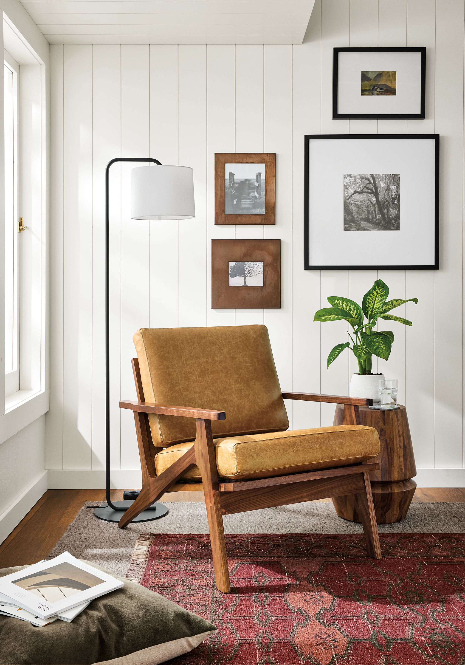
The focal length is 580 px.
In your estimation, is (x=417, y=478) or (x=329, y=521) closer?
(x=329, y=521)

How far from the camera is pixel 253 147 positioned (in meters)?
3.15

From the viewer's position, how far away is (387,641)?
5.28 ft

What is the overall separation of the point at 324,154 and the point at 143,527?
6.98 feet

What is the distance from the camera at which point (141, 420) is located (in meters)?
2.35

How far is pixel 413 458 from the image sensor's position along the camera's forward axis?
262cm

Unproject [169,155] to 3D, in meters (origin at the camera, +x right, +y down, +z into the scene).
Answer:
(-0.35, -0.97, 3.15)

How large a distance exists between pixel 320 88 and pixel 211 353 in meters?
1.67

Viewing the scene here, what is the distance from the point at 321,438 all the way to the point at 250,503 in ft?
1.10

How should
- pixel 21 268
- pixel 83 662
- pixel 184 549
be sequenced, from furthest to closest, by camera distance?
pixel 21 268 → pixel 184 549 → pixel 83 662

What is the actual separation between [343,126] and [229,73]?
68 cm

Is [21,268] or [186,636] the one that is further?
[21,268]

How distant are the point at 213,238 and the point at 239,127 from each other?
0.62m

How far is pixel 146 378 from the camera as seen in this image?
2369 mm

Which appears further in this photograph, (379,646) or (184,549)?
(184,549)

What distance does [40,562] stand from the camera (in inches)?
69.2

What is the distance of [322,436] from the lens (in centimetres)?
204

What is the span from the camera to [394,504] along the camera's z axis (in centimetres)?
254

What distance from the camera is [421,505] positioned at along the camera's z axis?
9.29 ft

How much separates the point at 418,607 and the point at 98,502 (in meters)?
1.69

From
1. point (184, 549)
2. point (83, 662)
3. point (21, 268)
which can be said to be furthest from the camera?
point (21, 268)

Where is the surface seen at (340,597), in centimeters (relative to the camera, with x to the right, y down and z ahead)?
(35, 85, 186)

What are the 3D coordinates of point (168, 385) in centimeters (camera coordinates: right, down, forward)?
(-26, 22, 236)
